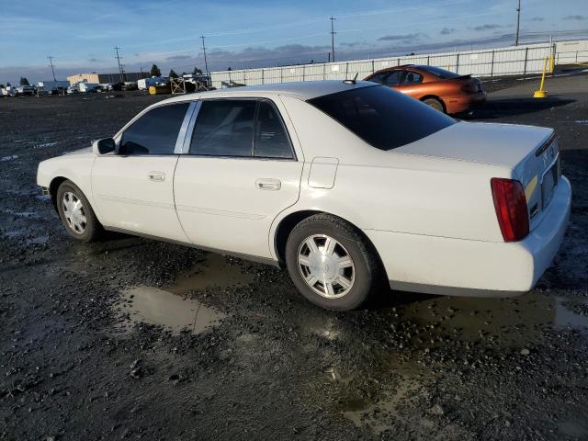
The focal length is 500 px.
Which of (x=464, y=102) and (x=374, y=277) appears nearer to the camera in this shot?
(x=374, y=277)

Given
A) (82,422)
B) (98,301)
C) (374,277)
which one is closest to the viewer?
(82,422)

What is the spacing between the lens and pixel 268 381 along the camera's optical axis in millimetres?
2875

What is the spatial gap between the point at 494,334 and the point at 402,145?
1.38m

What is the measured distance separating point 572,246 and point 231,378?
3.23 m

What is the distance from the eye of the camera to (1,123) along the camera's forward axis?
2338cm

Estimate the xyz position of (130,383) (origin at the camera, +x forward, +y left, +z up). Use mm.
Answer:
(2953, 977, -972)

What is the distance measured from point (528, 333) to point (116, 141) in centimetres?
398

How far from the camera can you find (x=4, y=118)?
26.4 metres

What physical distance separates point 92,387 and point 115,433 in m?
0.50

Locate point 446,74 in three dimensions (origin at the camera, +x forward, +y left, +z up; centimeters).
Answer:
(1266, -388, 372)

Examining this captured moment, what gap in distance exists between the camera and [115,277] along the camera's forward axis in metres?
4.58

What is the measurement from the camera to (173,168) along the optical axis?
14.0 ft

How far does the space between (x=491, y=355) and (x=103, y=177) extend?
3823mm

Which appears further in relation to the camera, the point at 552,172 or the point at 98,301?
the point at 98,301

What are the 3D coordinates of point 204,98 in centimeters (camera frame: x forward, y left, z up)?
(430, 78, 106)

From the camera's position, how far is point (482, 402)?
2543 millimetres

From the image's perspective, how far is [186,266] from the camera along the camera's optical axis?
4.69 m

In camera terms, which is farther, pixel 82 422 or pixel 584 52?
pixel 584 52

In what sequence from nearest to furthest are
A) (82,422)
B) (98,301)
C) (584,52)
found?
(82,422), (98,301), (584,52)

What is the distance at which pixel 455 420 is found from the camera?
2.44 m

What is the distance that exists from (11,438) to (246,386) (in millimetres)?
1233

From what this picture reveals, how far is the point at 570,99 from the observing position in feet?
51.1
